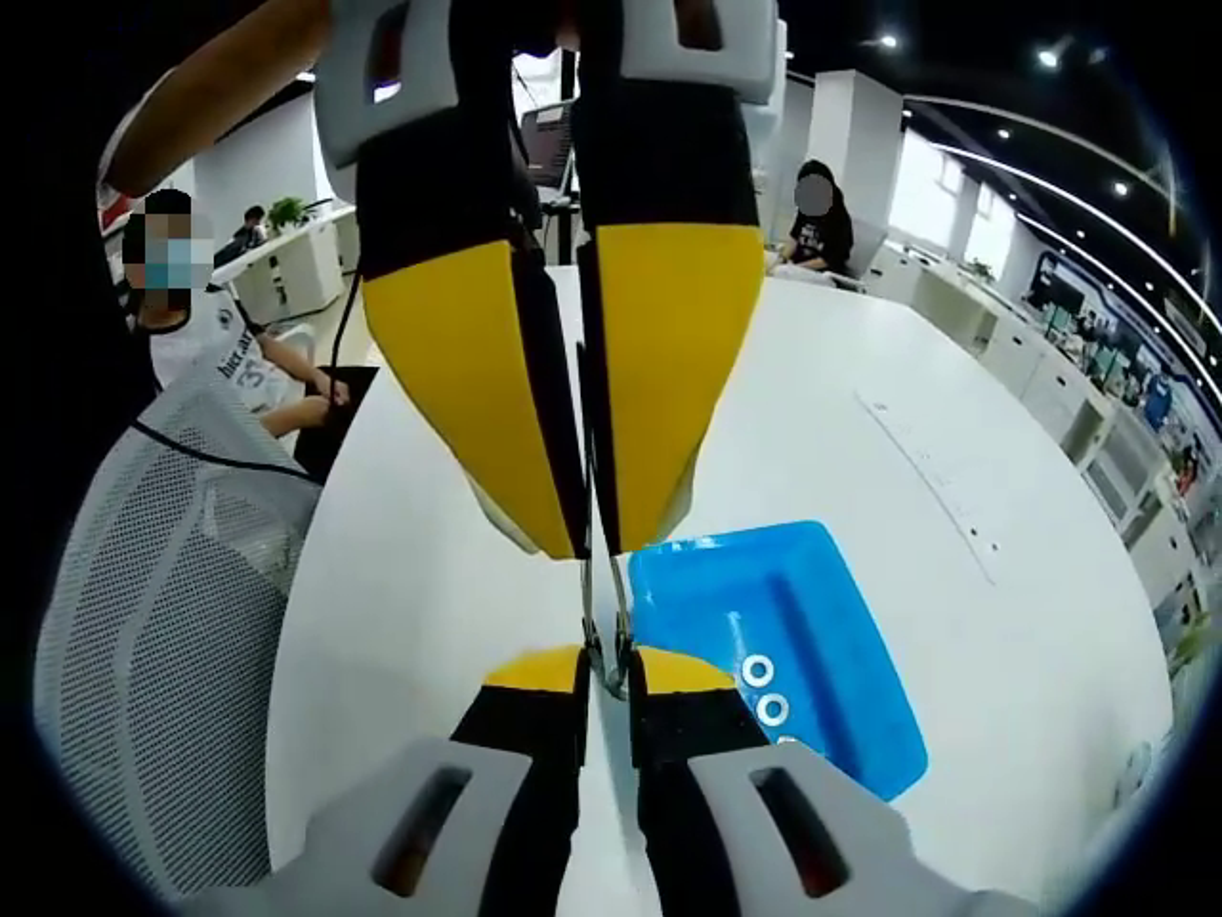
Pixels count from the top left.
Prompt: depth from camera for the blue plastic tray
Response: around 230 mm

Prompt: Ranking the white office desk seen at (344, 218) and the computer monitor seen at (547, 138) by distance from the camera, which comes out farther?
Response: the white office desk

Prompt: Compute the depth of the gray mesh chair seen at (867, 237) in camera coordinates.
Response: around 1640 mm

